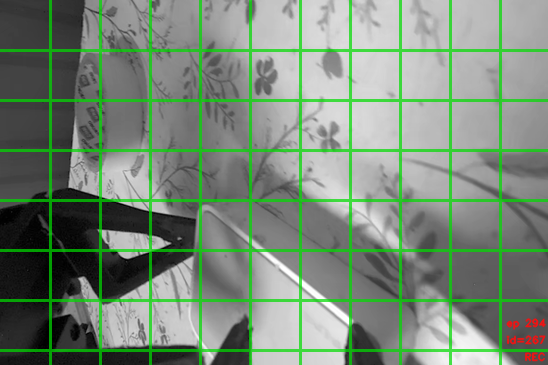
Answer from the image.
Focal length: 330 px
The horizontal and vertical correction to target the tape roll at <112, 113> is 0.131 meters to the left and 0.002 meters up.
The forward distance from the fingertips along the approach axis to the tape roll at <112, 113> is 0.167 meters.
